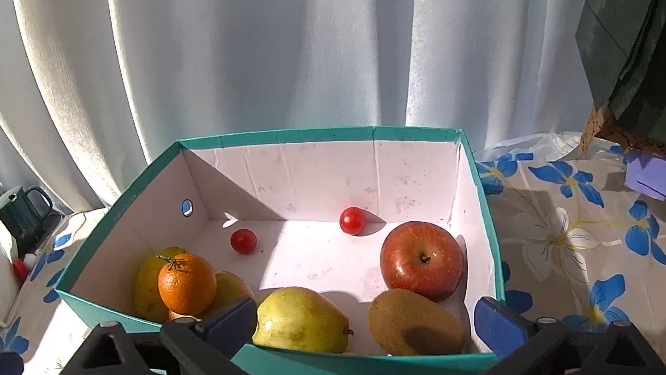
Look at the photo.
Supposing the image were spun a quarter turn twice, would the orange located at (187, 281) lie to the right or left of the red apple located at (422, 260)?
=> right
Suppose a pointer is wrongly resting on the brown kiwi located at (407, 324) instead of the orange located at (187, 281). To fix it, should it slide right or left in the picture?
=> left
